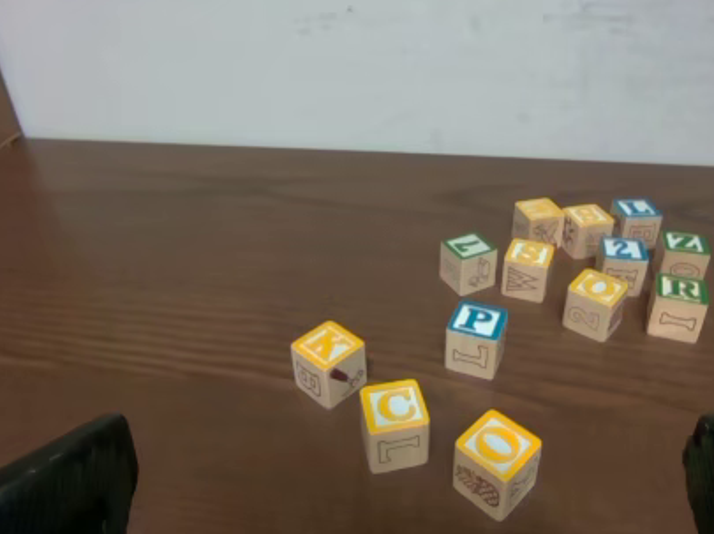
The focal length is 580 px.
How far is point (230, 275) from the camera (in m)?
0.427
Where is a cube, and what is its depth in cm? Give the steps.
Position in the image: (498, 453)
Opposite edges: (467, 498), (523, 428)
Size in pixels = sqrt((523 - 467)^2 + (498 - 428)^2) = 90 px
Actual size ≈ 4.1 cm
Distance = focal length * actual size / size in pixels = 580 * 4.1 / 90 = 26.4 cm
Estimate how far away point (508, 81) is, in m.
0.575
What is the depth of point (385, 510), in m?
0.263
